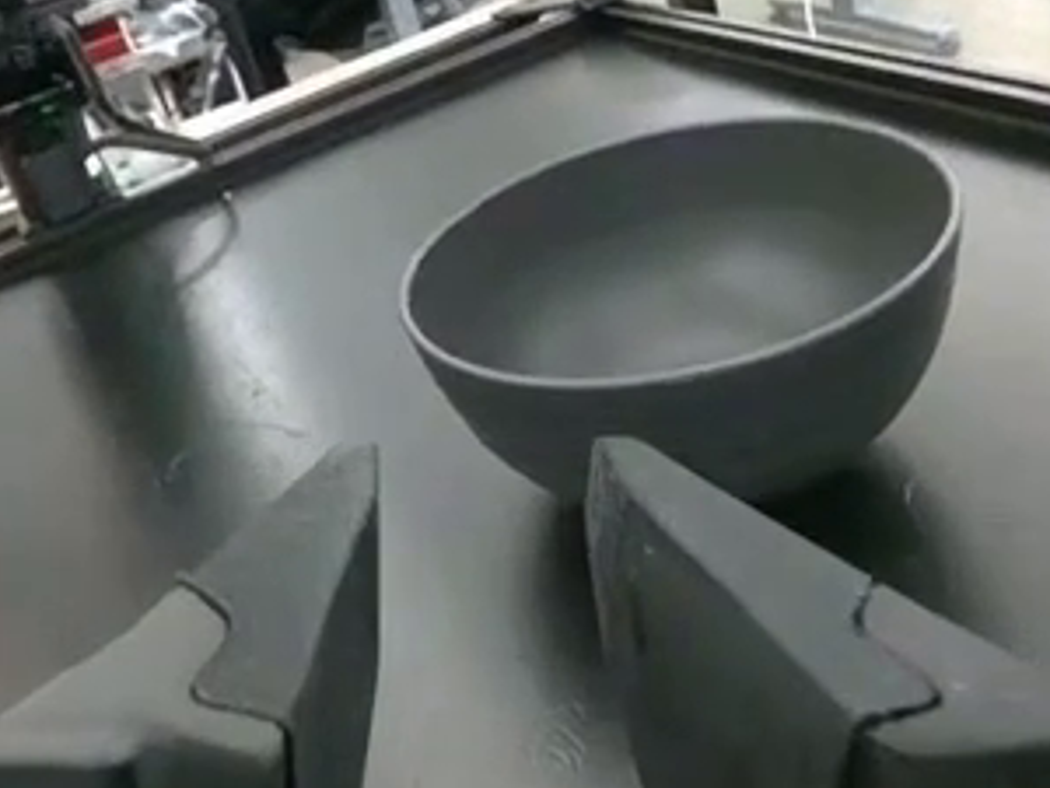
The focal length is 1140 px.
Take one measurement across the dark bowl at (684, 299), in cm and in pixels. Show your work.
Actual span ≈ 13.9 cm
Edge pixels: (404, 309), (946, 309)
Apparent span = 946 - 404 = 542 px
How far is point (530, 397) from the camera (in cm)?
26.7
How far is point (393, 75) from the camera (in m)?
0.802
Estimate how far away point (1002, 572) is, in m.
0.276
